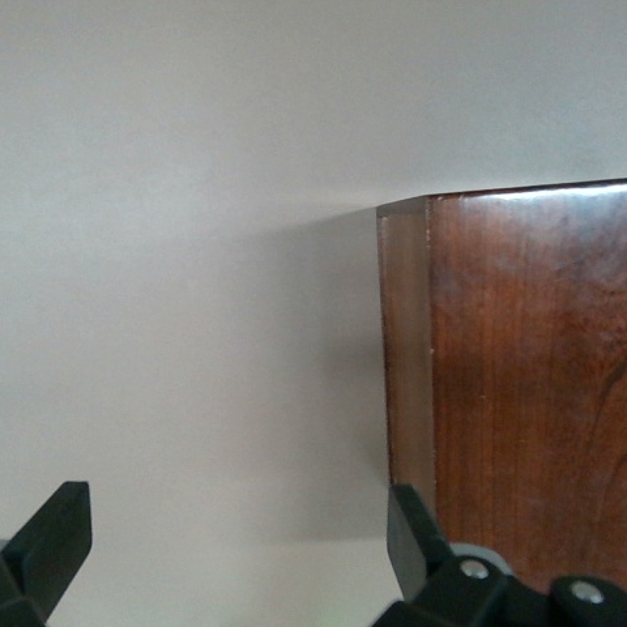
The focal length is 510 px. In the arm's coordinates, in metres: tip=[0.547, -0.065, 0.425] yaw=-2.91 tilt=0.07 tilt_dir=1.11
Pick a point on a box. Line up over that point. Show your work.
Box: pixel (554, 392)
Where the gripper would land: (278, 320)
Gap right in the image: about 0.213 m
Gap up in the image: about -0.028 m
Image right, in the arm's axes = (cos(yaw), sin(yaw)) = (cos(-2.91), sin(-2.91)) = (-0.973, -0.230)
Image up, in the arm's axes = (-sin(yaw), cos(yaw)) = (0.230, -0.973)
Move = gap right * image right + gap up * image up = 0.213 * (-0.973, -0.230) + (-0.028) * (0.230, -0.973) = (-0.214, -0.022) m
New position = tip + move = (0.547, -0.065) + (-0.214, -0.022) = (0.333, -0.087) m
Length of the move = sqrt((-0.214)^2 + (-0.022)^2) = 0.215 m
Lined up before moving (within 0.02 m)? 0.215 >= 0.02, so no
